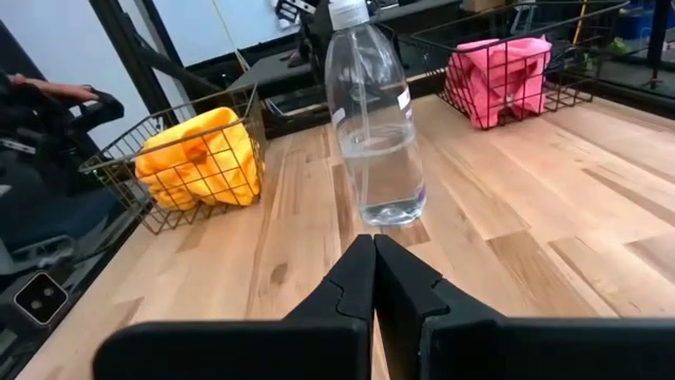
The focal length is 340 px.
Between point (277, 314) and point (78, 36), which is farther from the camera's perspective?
point (78, 36)

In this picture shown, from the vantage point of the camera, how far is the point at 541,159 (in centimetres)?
40.2

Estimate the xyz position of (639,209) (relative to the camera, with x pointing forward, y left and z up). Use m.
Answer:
(0.296, -0.259, -0.016)

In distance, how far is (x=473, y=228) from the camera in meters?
0.331

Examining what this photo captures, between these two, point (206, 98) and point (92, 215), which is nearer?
point (206, 98)

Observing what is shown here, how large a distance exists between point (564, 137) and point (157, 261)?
0.538 meters

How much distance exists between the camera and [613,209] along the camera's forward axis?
304 millimetres

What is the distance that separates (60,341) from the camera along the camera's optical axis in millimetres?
346

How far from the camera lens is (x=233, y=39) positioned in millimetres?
3161

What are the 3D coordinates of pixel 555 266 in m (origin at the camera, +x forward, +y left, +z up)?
(0.268, -0.167, -0.059)

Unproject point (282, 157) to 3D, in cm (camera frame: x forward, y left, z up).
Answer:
(62.6, 11.1, 6.1)

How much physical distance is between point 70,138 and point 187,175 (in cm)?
44.3

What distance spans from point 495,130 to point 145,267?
510mm

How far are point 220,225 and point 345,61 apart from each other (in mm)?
288

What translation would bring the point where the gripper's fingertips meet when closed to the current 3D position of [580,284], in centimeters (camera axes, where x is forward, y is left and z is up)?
(14.0, -16.4, -5.0)

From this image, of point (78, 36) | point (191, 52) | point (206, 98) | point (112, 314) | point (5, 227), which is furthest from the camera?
point (191, 52)

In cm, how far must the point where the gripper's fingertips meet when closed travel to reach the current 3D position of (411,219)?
26.1

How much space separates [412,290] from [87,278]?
49.5 cm

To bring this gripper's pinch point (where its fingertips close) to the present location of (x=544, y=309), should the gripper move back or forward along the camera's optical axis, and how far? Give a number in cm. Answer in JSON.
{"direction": "forward", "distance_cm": 13.1}

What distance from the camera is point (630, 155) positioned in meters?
0.363

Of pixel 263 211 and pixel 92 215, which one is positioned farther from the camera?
pixel 92 215

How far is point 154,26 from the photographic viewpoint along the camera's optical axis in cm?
306.7

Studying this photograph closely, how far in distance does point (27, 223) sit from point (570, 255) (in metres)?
2.113

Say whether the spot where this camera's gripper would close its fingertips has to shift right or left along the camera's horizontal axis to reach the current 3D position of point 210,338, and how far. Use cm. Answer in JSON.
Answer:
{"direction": "left", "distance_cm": 2.4}

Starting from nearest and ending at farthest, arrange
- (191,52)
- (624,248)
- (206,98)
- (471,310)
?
(471,310)
(624,248)
(206,98)
(191,52)

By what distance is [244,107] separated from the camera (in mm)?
687

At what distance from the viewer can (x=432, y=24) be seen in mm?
1000
